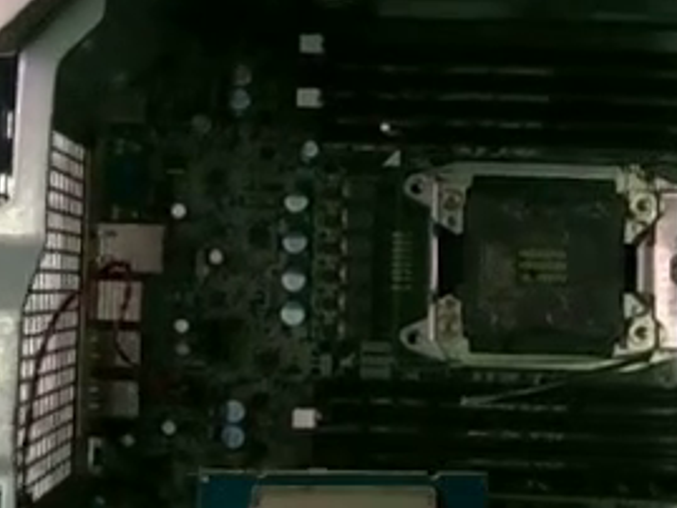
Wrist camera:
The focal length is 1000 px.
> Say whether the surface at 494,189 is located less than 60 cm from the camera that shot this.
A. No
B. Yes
B
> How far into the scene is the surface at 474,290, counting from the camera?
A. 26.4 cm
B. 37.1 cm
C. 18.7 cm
B
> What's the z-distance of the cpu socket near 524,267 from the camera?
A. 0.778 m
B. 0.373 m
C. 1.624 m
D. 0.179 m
B
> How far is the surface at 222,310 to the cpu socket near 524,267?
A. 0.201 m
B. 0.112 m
B
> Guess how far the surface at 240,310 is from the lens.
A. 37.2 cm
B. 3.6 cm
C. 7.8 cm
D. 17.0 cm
A
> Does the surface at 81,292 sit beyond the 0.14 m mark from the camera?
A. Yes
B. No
A
